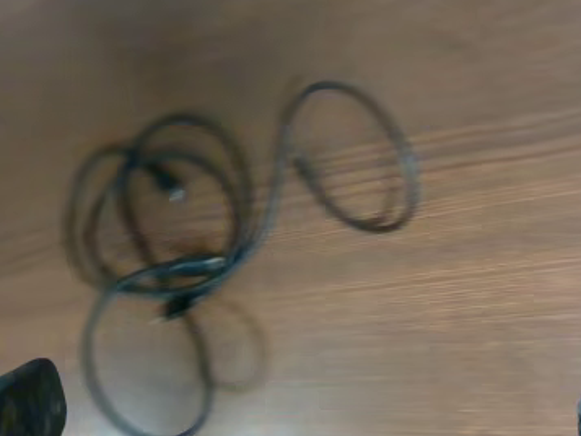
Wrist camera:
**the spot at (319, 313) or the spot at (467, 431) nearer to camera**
spot at (467, 431)

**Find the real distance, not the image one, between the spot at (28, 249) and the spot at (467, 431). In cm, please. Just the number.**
45.2

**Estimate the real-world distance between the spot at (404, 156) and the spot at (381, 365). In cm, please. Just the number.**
15.1

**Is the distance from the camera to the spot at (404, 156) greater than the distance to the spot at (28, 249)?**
no

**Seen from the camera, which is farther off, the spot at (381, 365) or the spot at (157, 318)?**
spot at (157, 318)

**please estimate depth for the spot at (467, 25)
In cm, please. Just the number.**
35.9

